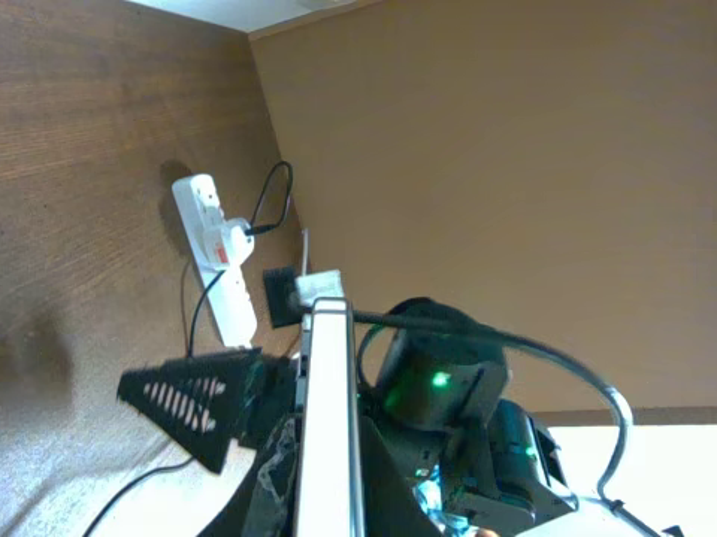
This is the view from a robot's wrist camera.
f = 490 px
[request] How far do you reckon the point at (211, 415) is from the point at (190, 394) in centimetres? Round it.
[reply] About 2 cm
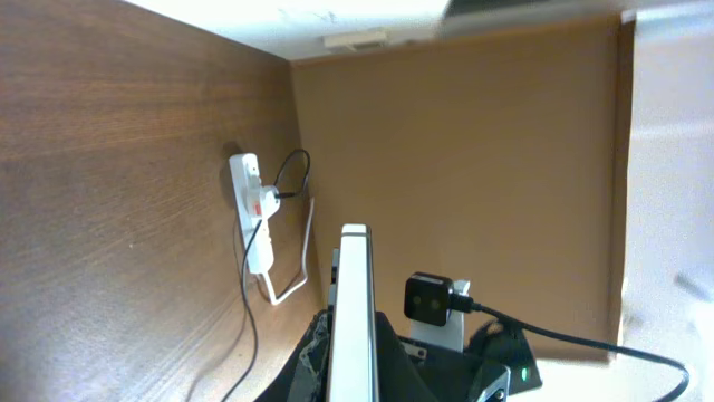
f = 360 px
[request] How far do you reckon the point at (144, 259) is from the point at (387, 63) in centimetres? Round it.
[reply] About 71 cm
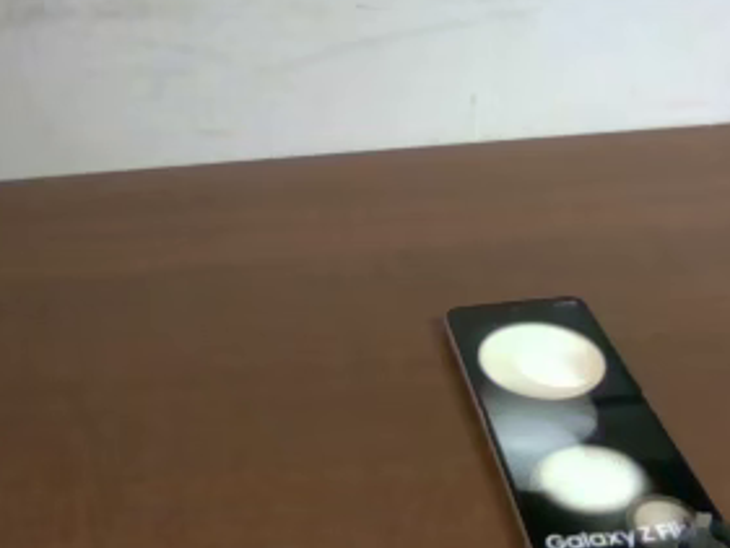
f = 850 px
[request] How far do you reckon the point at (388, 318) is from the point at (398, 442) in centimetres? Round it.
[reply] About 9 cm
